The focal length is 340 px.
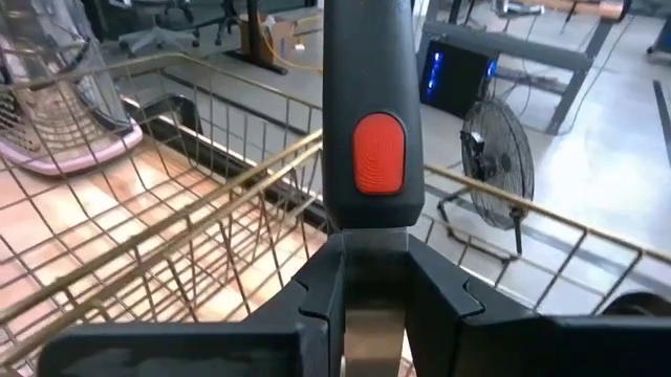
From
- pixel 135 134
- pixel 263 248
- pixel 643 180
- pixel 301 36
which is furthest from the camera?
pixel 301 36

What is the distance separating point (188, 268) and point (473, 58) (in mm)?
2558

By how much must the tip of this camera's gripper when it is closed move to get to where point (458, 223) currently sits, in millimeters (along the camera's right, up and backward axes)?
(539, -142, -1489)

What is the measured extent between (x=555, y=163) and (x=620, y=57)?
136.42 inches

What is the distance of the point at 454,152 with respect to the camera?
2.173 meters

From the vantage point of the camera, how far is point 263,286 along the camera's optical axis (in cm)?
27.9

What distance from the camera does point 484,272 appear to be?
53.76 inches

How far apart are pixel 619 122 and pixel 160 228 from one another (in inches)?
138.48

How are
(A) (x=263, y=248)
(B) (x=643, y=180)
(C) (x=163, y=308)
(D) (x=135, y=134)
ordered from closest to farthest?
1. (C) (x=163, y=308)
2. (A) (x=263, y=248)
3. (D) (x=135, y=134)
4. (B) (x=643, y=180)

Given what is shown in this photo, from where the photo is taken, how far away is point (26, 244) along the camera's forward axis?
0.943ft

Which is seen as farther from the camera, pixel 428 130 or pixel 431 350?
pixel 428 130

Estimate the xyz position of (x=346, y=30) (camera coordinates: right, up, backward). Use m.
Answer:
(0.001, 0.039, -0.083)

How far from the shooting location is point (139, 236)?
15.0 centimetres

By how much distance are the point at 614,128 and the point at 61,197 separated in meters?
3.364

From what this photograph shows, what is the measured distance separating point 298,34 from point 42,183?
366.8 centimetres

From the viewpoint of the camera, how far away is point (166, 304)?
0.258 meters

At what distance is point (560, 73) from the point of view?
2626 millimetres

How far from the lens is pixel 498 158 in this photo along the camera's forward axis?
4.404 feet

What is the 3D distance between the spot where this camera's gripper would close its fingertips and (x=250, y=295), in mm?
192

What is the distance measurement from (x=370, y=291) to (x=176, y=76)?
314.1 cm

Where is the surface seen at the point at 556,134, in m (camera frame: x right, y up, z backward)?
(1.543, 0.396, -2.430)

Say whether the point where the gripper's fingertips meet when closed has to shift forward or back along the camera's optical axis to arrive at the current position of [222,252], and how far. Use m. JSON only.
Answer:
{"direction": "forward", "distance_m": 0.193}

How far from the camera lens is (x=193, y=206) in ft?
0.551

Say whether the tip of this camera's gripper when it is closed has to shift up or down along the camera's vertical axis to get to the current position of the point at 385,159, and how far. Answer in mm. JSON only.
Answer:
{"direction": "up", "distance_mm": 25}

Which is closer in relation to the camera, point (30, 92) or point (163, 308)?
point (163, 308)

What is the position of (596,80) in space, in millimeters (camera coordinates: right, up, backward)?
(2653, 1144, -3512)

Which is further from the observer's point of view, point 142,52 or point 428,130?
point 142,52
